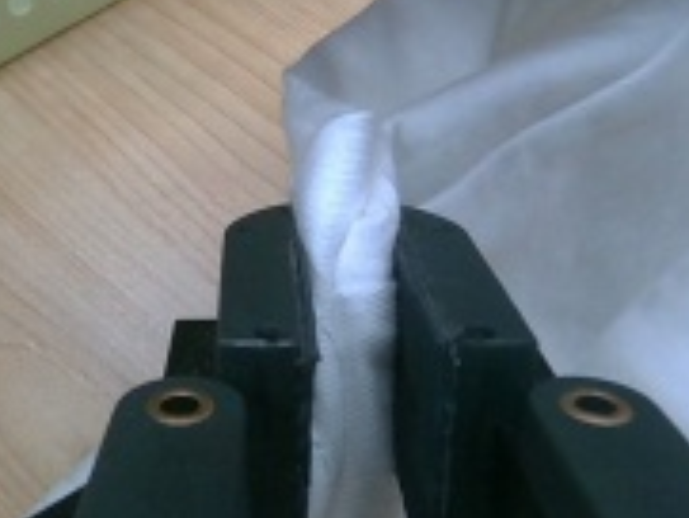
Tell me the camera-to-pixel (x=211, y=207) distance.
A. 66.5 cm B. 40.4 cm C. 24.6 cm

C. 24.6 cm

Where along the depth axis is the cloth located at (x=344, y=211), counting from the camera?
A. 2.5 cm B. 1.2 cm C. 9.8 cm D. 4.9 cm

C. 9.8 cm

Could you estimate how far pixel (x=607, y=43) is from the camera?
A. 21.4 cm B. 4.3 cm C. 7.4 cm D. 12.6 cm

D. 12.6 cm

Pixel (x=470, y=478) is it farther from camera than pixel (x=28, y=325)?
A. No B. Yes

A. No

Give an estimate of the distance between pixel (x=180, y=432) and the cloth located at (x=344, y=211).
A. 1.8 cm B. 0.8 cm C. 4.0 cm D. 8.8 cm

C. 4.0 cm

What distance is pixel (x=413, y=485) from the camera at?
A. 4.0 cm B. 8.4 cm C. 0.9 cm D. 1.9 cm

B. 8.4 cm

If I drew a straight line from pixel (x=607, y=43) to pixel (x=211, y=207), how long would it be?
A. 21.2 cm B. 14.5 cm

B. 14.5 cm

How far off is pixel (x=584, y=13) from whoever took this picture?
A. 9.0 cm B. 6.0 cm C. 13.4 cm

C. 13.4 cm

